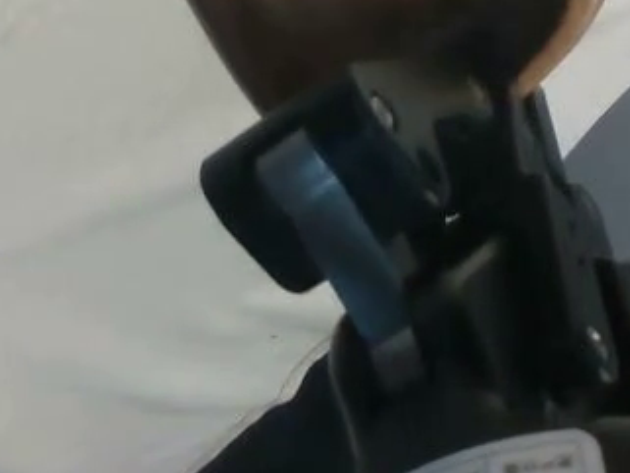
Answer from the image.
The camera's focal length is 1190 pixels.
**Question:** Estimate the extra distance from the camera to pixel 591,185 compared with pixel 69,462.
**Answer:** approx. 542 mm

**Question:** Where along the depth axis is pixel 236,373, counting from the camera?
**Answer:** approx. 855 mm

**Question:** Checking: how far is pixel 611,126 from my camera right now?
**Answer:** approx. 1372 mm

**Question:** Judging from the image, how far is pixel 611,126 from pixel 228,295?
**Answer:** approx. 777 mm

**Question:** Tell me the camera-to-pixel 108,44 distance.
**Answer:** approx. 458 mm

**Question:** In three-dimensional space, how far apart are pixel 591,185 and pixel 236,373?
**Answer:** approx. 689 mm

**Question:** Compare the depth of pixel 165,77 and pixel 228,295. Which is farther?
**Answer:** pixel 228,295

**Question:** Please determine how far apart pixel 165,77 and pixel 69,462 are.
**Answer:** approx. 451 mm

